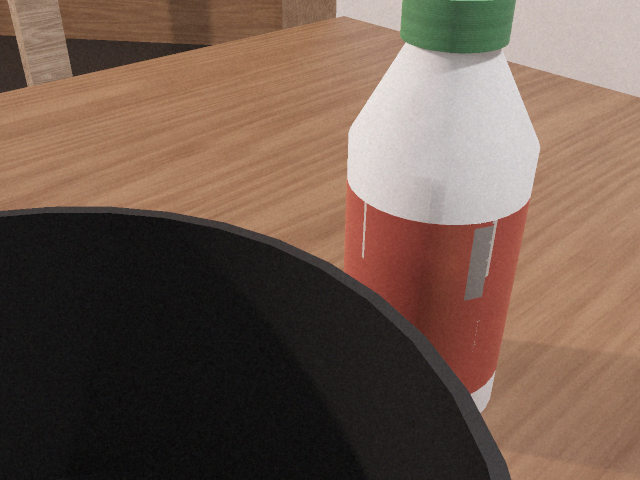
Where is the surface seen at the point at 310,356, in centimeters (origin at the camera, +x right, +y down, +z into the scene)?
(-0.2, 2.7, 15.5)

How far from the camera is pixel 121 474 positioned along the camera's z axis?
0.674 ft

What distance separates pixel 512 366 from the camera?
258 mm

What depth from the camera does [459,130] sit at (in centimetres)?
17.6

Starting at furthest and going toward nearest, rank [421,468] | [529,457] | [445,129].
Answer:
[529,457]
[445,129]
[421,468]

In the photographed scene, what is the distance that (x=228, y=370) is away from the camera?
0.177 m

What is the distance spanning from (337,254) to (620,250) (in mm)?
139

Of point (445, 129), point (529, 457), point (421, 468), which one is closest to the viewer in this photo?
point (421, 468)

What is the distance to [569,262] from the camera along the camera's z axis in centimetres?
31.9

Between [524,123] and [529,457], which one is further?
[529,457]

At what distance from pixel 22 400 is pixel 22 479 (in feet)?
0.100

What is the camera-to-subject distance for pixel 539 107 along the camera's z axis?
49.1 cm

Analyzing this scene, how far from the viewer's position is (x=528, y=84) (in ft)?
1.749

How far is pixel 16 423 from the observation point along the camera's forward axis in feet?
0.619

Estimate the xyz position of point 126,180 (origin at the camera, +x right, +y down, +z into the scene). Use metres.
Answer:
(-0.112, -0.035, 0.387)

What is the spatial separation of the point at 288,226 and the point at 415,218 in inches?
6.48

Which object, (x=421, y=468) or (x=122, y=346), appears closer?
(x=421, y=468)

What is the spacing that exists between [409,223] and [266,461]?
0.255ft

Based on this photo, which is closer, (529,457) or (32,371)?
(32,371)

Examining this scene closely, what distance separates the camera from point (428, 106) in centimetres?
17.7

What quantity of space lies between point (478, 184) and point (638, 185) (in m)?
0.253

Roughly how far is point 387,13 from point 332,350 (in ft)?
1.905

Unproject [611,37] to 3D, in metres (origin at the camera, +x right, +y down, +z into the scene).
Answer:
(0.223, -0.155, 0.510)
